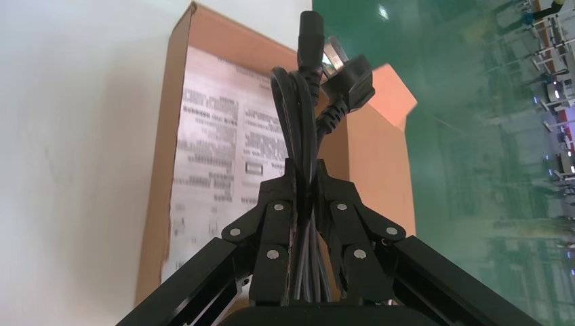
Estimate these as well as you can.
Need the farther of the spot at (x=399, y=242) and the spot at (x=40, y=58) from the camera. Reply in plain English.
Of the spot at (x=399, y=242) and the spot at (x=40, y=58), the one farther from the camera is the spot at (x=40, y=58).
Find the distance between the spot at (x=39, y=198) and the camera. A rough figure will do. Reply in plain English.
The camera is separated from the spot at (x=39, y=198) by 19 cm.
Tell me the distance between the spot at (x=121, y=148) and the spot at (x=399, y=242). A rough figure will do. Reply in plain English.
Going straight from the spot at (x=121, y=148) to the spot at (x=399, y=242) covers 22 cm.
How far off is the spot at (x=107, y=43) from whoever took this picture? A rough figure will do. Reply in plain English.
From the lens, the spot at (x=107, y=43) is about 24 cm away.
Estimate the camera's range to the spot at (x=153, y=216). A rough figure will do. Reply in plain English.
In this image, the depth of the spot at (x=153, y=216) is roughly 22 cm.
